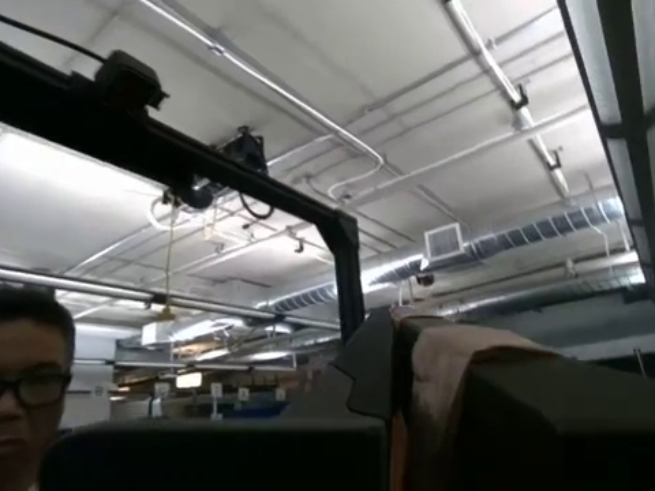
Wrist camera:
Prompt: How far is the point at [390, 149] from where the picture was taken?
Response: 3.1 meters

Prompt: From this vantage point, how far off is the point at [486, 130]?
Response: 3.0 meters

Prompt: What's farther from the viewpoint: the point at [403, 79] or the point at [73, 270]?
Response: the point at [73, 270]

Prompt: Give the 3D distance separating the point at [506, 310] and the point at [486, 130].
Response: 2.9 meters

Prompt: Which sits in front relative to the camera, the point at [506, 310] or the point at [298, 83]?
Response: the point at [298, 83]

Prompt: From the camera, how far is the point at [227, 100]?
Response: 2.6 meters

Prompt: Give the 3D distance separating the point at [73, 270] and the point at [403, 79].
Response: 3.9 meters

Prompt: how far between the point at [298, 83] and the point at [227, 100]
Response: 0.4 meters

